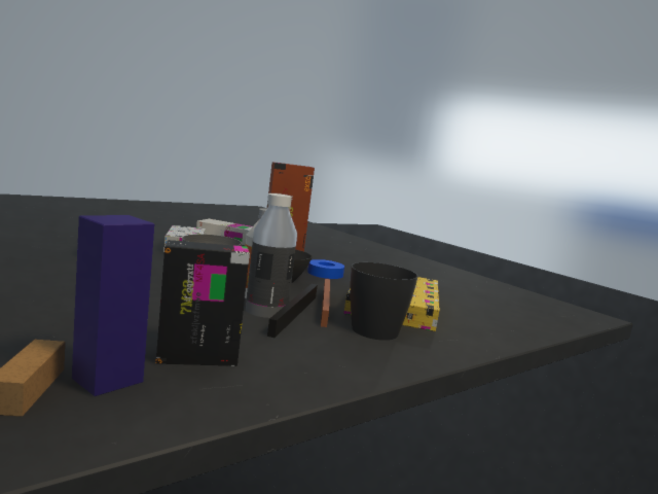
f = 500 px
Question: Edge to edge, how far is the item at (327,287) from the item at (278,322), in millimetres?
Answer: 11 millimetres

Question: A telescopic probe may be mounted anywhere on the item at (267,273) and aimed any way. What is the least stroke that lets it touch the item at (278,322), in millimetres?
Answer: 5 millimetres

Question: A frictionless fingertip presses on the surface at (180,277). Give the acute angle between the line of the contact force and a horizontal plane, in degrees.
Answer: 0°

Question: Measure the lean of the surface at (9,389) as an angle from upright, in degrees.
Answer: 0°

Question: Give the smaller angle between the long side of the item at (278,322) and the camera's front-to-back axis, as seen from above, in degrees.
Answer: 12°

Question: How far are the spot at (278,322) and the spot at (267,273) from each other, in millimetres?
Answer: 78 millimetres

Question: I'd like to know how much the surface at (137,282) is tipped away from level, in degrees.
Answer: 90°

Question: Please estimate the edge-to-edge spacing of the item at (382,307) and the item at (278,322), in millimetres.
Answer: 70 millimetres

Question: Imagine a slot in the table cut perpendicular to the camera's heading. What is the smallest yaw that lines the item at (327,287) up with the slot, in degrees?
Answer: 89°

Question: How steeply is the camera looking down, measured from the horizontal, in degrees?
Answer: 10°

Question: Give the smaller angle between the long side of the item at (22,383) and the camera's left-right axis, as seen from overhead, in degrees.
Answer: 83°

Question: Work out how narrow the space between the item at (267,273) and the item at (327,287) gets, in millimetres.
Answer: 46 millimetres

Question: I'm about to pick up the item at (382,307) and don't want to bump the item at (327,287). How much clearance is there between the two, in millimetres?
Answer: 28 millimetres

